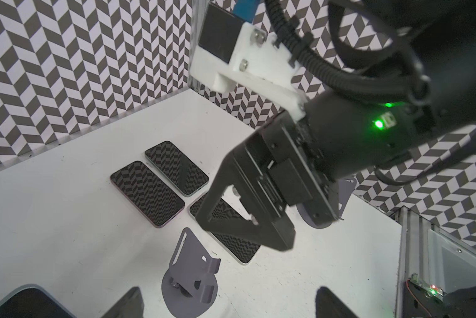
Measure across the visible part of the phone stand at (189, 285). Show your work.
True span ≈ 10.3 cm
Edges: (177, 317), (205, 249)
Span in pixels = √((205 − 177)² + (317 − 249)²) = 74 px
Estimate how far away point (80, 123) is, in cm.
49.5
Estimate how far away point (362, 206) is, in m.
0.53
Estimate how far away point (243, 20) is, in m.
0.13
